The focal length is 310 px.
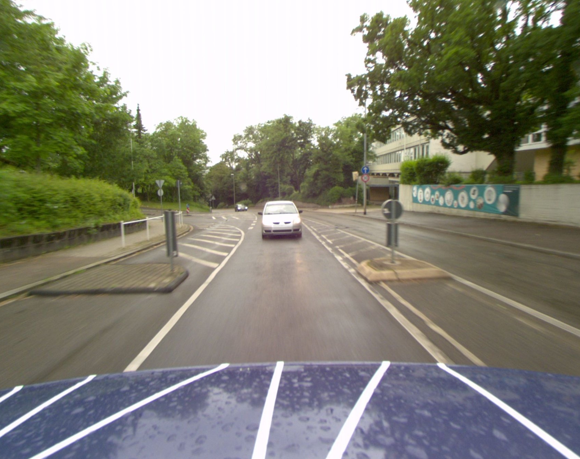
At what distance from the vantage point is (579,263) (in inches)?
271

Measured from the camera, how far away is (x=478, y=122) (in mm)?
15709

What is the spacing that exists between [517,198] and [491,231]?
331 cm

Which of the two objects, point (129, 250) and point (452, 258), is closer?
point (452, 258)

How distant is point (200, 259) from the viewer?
9253mm

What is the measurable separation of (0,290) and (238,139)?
7058 cm

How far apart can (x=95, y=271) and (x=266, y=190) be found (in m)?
66.8

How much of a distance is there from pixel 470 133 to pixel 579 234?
767 cm

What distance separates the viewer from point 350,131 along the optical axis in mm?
41530

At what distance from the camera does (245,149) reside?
66.7 m

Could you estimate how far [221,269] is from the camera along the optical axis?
25.8 feet

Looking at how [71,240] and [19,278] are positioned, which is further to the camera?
[71,240]

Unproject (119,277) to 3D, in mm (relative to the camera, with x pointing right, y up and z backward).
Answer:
(-3813, -1045, -6972)

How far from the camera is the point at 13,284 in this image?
6.38m

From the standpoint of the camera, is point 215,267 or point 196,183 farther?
point 196,183

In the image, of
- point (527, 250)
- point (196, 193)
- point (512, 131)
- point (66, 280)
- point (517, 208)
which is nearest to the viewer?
point (66, 280)

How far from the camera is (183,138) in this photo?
52821 mm

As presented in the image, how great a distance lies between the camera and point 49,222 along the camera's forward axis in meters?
9.69

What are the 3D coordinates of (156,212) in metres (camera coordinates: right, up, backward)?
(-18.14, 2.37, -41.74)

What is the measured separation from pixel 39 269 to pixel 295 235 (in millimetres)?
9170

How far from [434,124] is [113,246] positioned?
1731 cm

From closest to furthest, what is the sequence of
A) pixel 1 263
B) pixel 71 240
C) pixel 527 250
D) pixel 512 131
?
pixel 1 263 < pixel 527 250 < pixel 71 240 < pixel 512 131

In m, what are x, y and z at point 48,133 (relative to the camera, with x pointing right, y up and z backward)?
(-9.17, 3.65, -11.33)
